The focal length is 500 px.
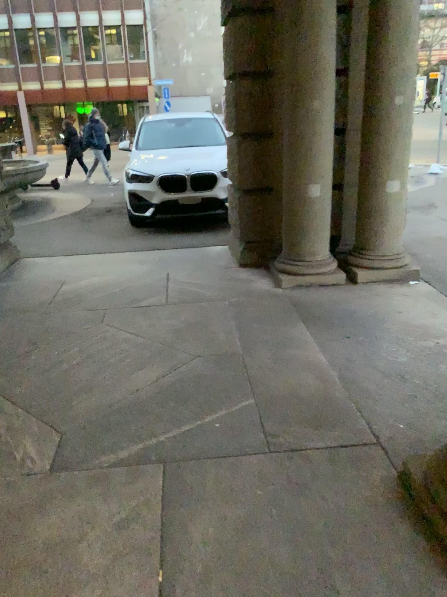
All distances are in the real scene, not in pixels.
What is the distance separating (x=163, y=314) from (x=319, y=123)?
197 centimetres

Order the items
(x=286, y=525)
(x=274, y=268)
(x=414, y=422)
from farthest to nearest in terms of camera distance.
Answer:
(x=274, y=268)
(x=414, y=422)
(x=286, y=525)

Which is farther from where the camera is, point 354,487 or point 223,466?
point 223,466

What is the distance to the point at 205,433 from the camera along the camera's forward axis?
239 cm

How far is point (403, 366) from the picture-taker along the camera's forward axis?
2947 millimetres

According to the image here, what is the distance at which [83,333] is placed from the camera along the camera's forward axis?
356 centimetres

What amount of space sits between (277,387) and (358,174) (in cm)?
241

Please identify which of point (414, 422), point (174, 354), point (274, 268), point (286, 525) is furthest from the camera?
point (274, 268)

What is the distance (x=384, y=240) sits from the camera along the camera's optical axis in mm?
4402

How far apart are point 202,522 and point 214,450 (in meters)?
0.43

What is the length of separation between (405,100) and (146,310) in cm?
265

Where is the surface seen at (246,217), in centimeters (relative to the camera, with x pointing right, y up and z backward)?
(24, 74, -490)

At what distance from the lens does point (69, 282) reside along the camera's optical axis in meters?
4.62

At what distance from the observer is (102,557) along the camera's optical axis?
174cm

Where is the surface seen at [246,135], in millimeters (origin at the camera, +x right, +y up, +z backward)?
(226, 1460, -4629)

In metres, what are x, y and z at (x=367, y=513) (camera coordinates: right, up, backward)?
(0.55, -0.84, -1.89)

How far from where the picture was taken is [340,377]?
2.84m

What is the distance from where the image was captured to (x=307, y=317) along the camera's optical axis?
3697 mm

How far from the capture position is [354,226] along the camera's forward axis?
4828mm

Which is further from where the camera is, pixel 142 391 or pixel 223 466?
pixel 142 391

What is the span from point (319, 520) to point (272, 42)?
3.96 meters

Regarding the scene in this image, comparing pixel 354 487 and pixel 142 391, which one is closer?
pixel 354 487

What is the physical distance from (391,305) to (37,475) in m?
2.80
